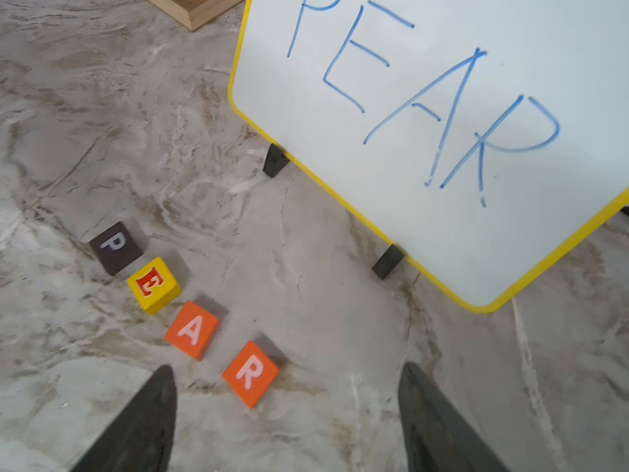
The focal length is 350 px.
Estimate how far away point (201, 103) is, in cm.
38.8
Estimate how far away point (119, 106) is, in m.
0.379
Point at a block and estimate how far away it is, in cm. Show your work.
Location: (194, 327)
Edge pixels: (175, 319), (210, 340)
Size in pixels = sqrt((210 - 175)^2 + (340 - 319)^2) = 41 px
Real size: about 3.0 cm
Depth = focal length * real size / size in pixels = 350 * 3.0 / 41 = 25.6 cm
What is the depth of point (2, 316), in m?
0.267
